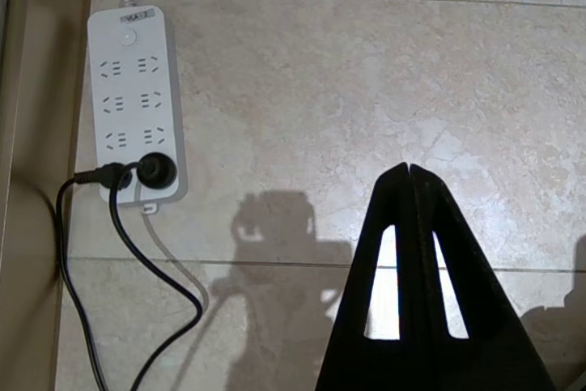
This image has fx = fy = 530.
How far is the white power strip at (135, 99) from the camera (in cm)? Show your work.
Real span ≈ 22.6 cm
Endpoints: (128, 7), (144, 203)
Span in the image = √((144 - 128)² + (203 - 7)²) = 197 px
Distance = focal length × real span / span in the image = 530 × 22.6 / 197 = 60.8 cm
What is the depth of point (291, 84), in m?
0.634
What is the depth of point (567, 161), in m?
0.638
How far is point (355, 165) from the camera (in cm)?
62.7
